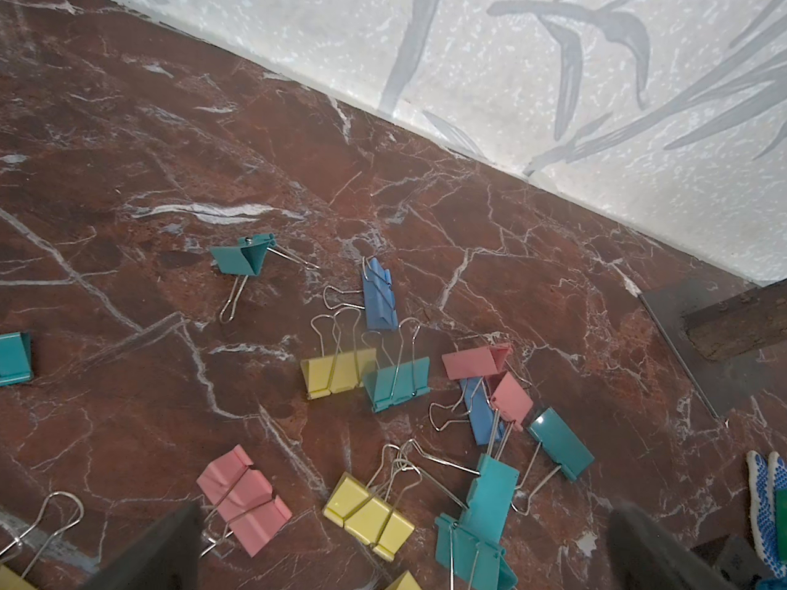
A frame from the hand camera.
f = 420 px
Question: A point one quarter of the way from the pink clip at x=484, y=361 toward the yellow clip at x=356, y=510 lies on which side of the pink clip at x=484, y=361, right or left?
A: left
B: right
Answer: A

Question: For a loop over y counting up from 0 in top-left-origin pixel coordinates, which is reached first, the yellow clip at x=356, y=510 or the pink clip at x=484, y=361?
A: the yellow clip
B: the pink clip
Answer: B

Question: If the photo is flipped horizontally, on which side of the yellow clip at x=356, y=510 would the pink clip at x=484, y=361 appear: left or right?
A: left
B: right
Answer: A

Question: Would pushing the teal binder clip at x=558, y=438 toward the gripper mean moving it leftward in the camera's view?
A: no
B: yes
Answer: B

